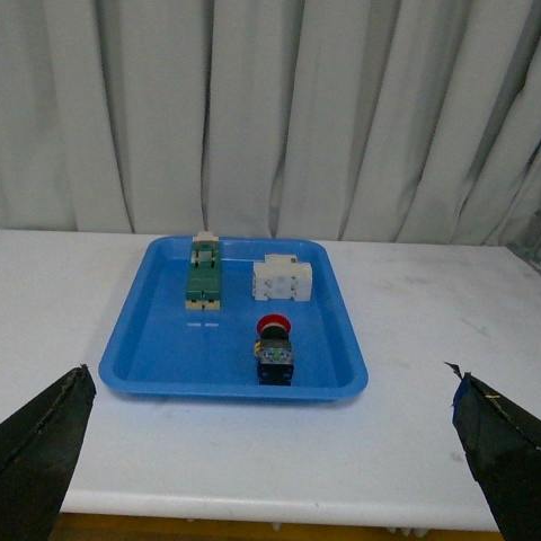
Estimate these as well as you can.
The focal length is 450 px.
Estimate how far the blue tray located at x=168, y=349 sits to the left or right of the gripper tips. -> Left by 2.9 inches.
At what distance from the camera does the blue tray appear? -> 20.0 inches.
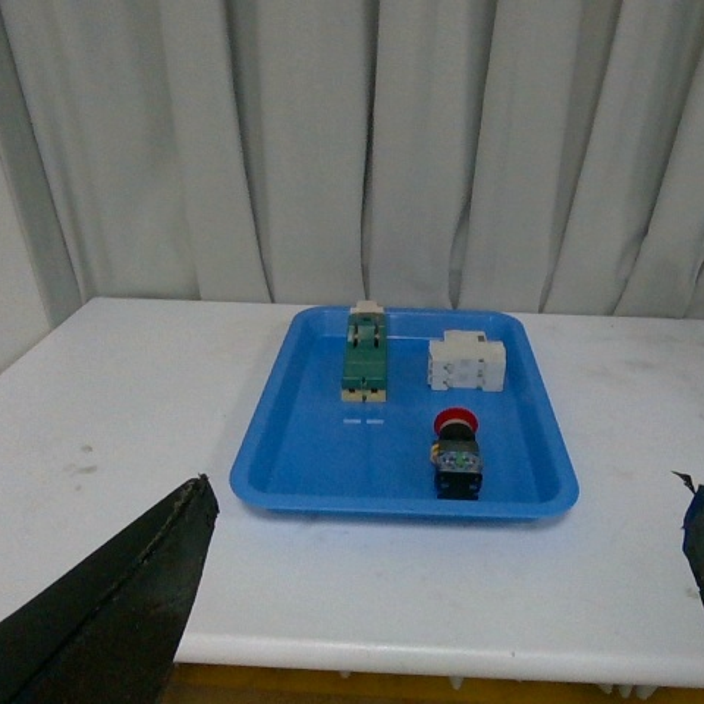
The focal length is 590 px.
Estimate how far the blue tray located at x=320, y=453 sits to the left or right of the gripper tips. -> Left by 2.7 inches.
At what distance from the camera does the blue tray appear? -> 20.0 inches.
